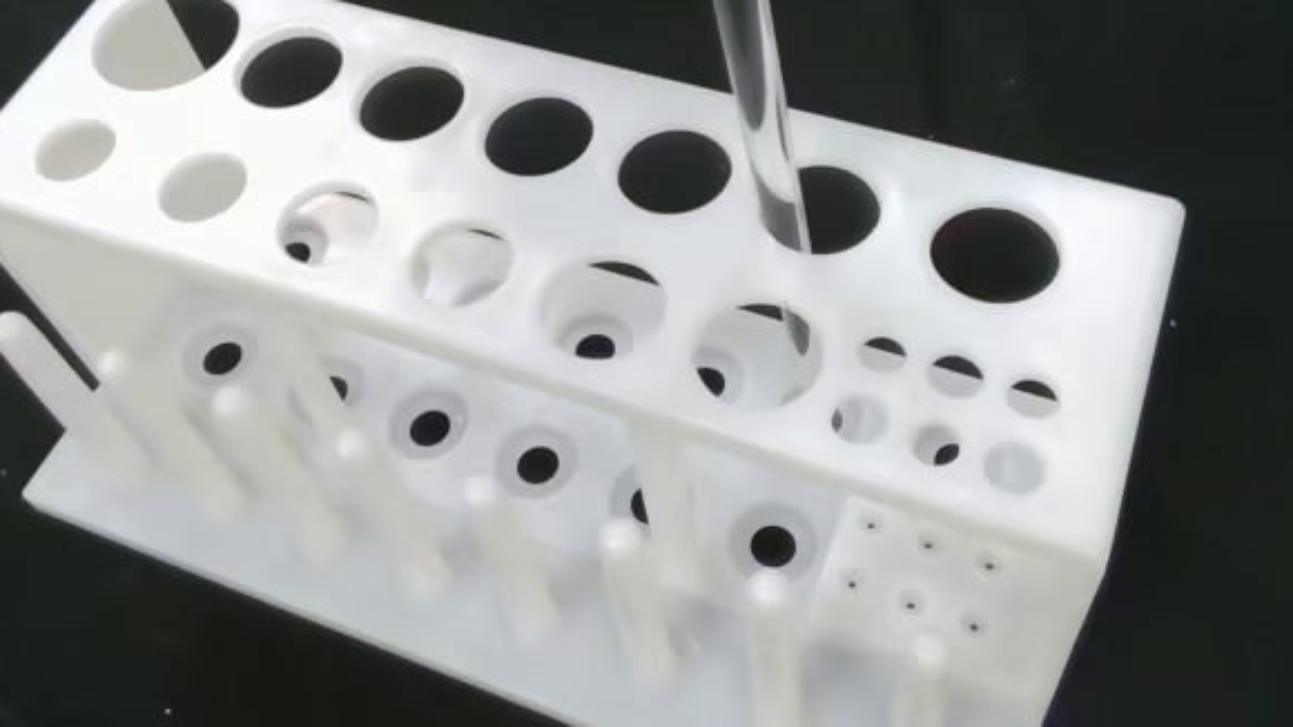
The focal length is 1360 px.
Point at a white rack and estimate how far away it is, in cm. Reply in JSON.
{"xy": [591, 393], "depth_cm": 22.7}
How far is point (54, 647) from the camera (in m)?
0.30
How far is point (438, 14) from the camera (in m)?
0.41
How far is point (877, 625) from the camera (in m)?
0.27
